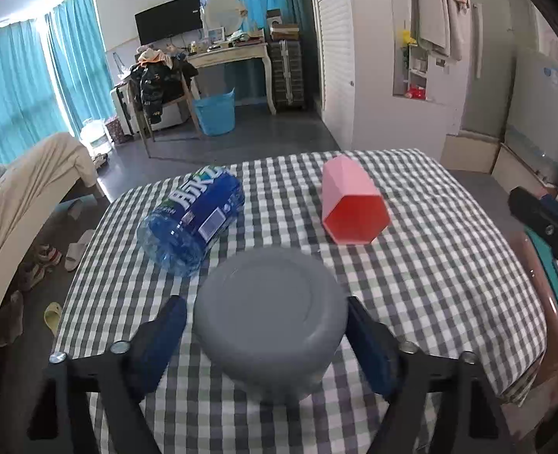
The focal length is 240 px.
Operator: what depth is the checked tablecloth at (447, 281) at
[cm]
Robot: 19.6 cm.
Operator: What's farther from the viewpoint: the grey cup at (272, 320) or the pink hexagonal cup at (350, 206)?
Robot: The pink hexagonal cup.
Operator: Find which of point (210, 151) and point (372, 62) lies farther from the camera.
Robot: Point (210, 151).
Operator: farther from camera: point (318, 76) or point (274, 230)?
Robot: Point (318, 76).
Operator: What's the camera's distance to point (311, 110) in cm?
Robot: 211.5 cm.
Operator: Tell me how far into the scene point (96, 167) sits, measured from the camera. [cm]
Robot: 173.0 cm.
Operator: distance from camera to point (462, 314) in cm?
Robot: 16.8 cm.
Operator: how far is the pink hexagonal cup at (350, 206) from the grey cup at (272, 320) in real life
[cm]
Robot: 15.9 cm.
